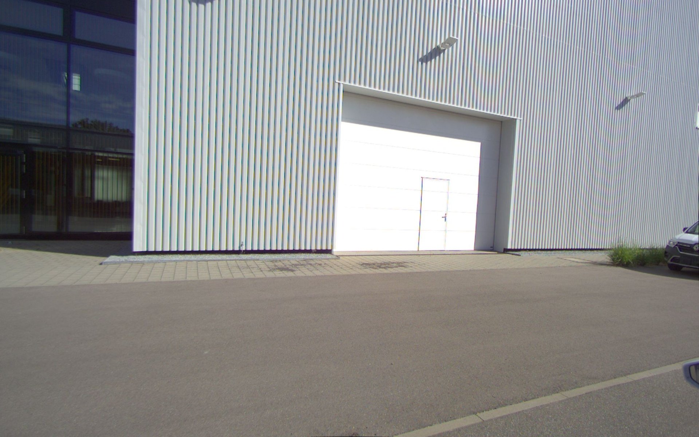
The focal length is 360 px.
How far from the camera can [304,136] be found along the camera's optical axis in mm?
9060

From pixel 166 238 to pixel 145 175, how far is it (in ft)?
4.52

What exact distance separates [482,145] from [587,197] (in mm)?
5177

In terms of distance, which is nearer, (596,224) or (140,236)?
(140,236)

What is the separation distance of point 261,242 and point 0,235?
24.1 ft

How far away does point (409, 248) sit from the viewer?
1133 centimetres

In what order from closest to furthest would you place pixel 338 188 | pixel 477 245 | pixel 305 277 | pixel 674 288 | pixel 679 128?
pixel 305 277 < pixel 674 288 < pixel 338 188 < pixel 477 245 < pixel 679 128

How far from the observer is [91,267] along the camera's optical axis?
6.52m

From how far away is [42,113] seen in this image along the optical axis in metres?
9.90

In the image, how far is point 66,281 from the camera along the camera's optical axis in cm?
545

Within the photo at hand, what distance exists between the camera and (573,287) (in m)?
7.26

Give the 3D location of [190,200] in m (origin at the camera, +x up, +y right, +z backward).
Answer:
(0.45, -3.67, -8.13)

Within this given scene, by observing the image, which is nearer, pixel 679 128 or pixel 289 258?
pixel 289 258

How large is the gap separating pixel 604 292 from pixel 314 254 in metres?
6.18

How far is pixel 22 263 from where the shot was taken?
649cm

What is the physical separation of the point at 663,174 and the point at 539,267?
1170 cm

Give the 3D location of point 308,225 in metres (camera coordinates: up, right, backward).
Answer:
(-0.11, -1.13, -9.33)

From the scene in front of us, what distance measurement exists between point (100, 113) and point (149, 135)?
416 cm

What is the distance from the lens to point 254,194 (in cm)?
867

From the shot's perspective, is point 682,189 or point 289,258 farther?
point 682,189

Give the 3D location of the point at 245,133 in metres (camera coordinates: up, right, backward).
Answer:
(2.00, -2.52, -8.51)

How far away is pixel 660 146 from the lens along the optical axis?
51.9 ft

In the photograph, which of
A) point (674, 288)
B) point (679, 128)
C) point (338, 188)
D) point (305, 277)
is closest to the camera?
point (305, 277)
